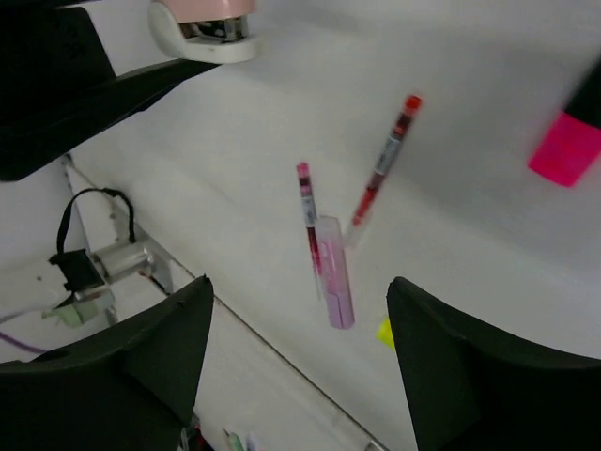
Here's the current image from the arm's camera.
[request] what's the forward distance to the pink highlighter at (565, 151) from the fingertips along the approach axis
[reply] 2.7 in.
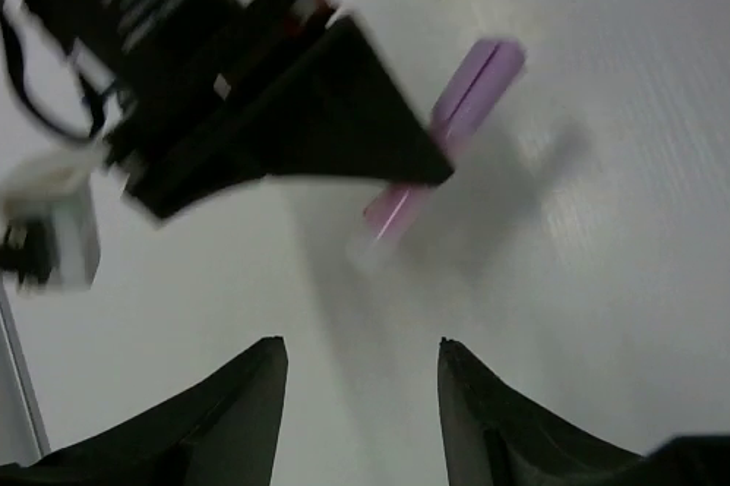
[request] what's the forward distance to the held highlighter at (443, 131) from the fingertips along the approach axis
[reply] 5.0 in.
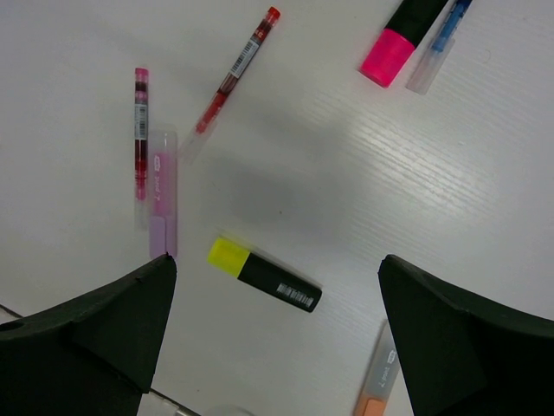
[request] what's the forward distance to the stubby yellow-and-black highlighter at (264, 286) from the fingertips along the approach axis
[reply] 2.6 in.
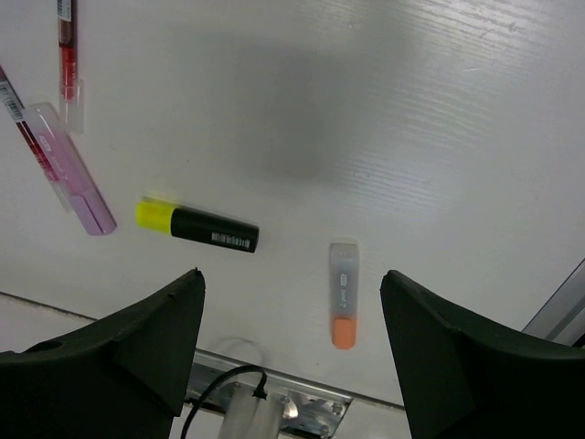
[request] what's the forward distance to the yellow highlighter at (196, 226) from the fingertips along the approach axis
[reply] 4.6 in.
